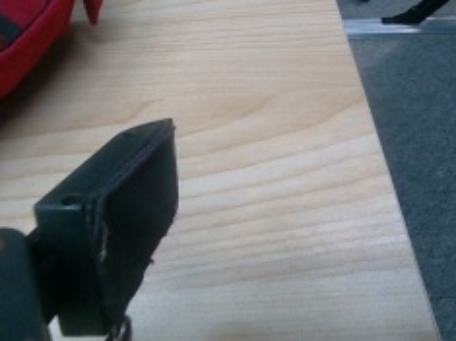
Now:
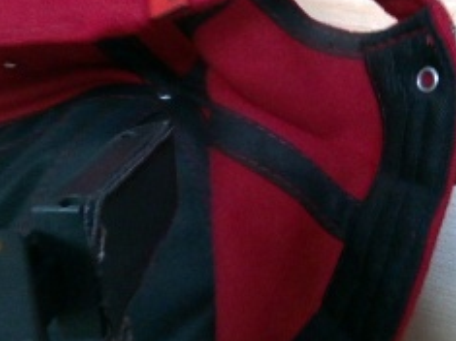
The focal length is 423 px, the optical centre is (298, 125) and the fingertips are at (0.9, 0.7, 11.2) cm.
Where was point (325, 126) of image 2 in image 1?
[23, 12]
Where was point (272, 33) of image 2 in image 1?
out of view
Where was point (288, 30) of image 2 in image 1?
out of view
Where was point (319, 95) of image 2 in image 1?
out of view
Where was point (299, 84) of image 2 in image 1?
out of view
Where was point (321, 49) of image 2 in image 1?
out of view
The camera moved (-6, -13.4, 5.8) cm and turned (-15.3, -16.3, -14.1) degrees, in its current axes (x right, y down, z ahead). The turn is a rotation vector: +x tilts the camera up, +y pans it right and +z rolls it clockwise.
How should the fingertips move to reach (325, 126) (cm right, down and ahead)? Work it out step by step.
In image 1: (23, 12)
Lens distortion: small
Corrected for the turn = (23, 12) rotated by (15.3, 16.3, 14.1) degrees = (195, -149)
Disparity in y = -149 - 126 = -275 px
Pixels from centre = -149 - 125 = -274 px
Depth = (focal length · move down - pixels from centre · move ahead) / disparity = (423 · (-13.4) - (-274) · 5.8) / (-275) = (-5668.2 - (-1589.2)) / (-275) = -4079 / (-275) = 14.8 cm
Right of the camera = (x - centre x) · depth / focal length = (325 - 298) · 14.8 / 423 = 0.9 cm
Down from the camera = (y - centre y) · depth / focal length = (126 - 125) · 14.8 / 423 = 0.0 cm
Offset = (right, down, depth) - fingertips = (0.9, 0.0, 14.8) - (0.9, 0.7, 11.2) = (0.0, -0.7, 3.6) cm
If I closed now, would that point be between the fingertips? no
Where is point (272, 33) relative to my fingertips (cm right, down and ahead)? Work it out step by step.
In image 1: out of view, so can't triangulate
Depth by eye ≈ 14.3 cm
Right of the camera = (x - centre x) · depth / focal length = (272 - 298) · 14.3 / 423 = -0.9 cm
Down from the camera = (y - centre y) · depth / focal length = (33 - 125) · 14.3 / 423 = -3.1 cm
Offset = (right, down, depth) - fingertips = (-0.9, -3.1, 14.3) - (0.9, 0.7, 11.2) = (-1.8, -3.8, 3.1) cm
If I closed now, would that point be between the fingertips? no
